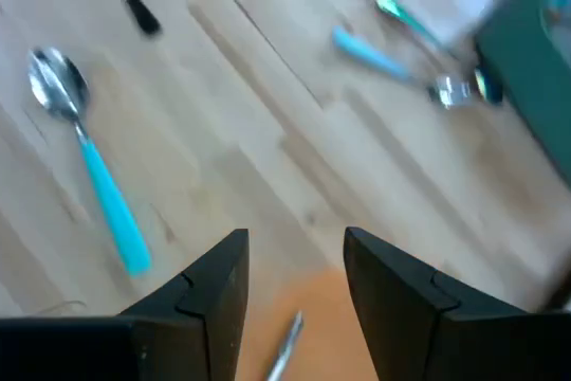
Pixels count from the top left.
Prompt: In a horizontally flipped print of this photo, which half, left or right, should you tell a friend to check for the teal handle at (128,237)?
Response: right

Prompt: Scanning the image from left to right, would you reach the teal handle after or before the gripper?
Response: before

